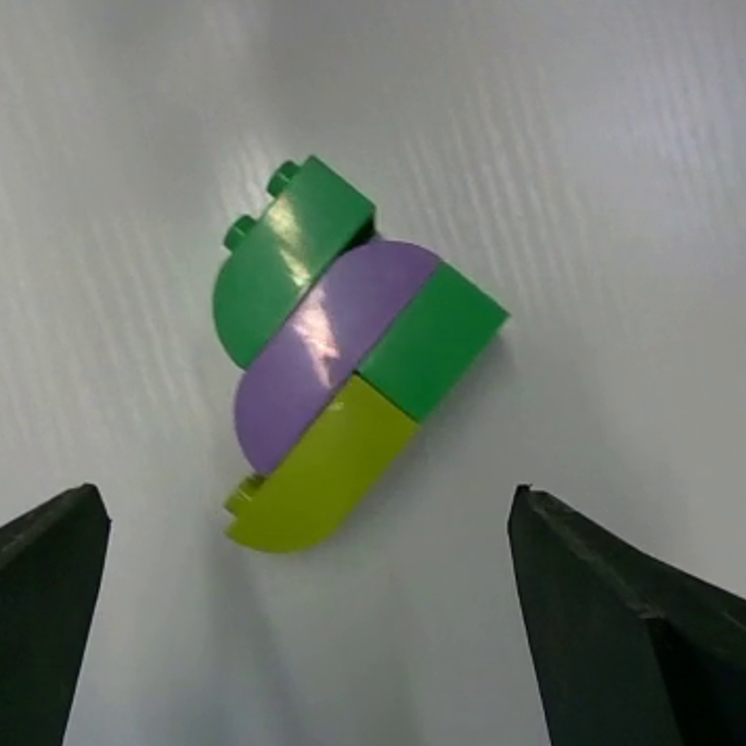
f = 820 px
1. Does the green brick at column 449, row 321 appear on the right-hand side relative to the gripper? (Y/N)
Y
2. How much approach distance remains between the fingertips and the green brick at column 449, row 321 in metres? Leave out the unit.
0.050
